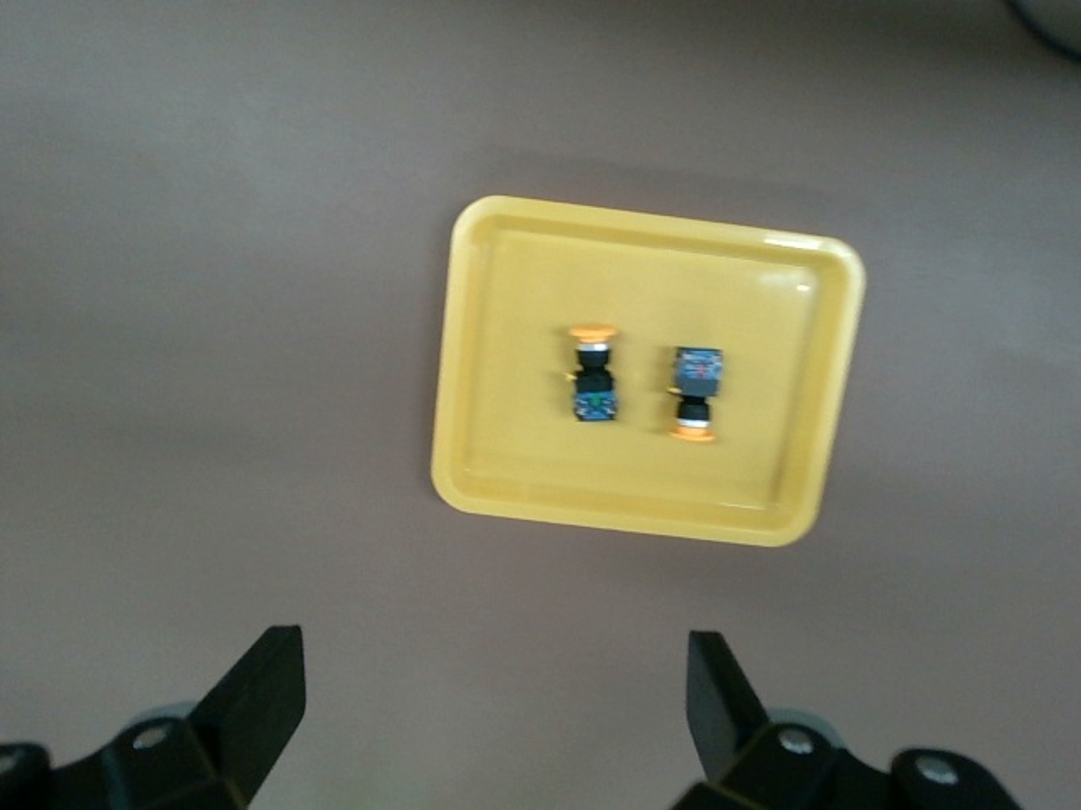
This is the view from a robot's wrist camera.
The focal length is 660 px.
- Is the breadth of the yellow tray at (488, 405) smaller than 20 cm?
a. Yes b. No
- b.
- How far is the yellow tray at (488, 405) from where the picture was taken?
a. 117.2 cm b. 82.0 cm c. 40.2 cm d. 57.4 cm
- d.
